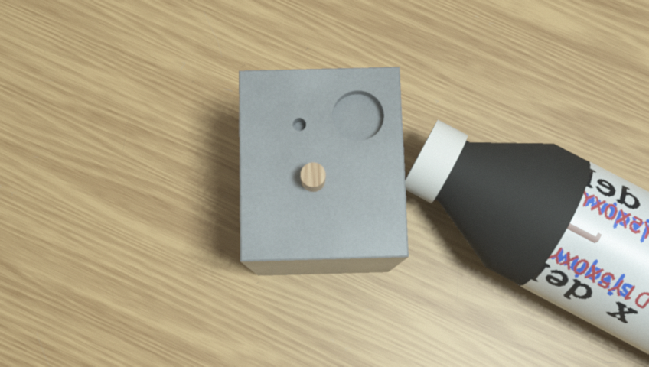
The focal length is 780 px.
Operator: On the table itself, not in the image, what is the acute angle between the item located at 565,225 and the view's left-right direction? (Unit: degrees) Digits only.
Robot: 28
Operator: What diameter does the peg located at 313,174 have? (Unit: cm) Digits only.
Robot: 0.8
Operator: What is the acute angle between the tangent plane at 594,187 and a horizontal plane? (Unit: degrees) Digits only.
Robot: 28
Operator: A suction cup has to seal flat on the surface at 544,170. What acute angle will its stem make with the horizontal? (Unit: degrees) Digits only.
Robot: 57
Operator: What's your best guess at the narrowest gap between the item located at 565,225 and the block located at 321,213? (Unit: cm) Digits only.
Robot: 0.4
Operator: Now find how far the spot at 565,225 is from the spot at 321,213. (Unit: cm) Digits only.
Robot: 8.8
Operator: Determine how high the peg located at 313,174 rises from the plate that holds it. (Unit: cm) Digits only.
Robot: 1.0
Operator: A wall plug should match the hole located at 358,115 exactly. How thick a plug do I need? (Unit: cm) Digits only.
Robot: 1.7
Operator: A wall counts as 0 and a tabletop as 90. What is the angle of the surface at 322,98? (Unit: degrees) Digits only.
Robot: 90
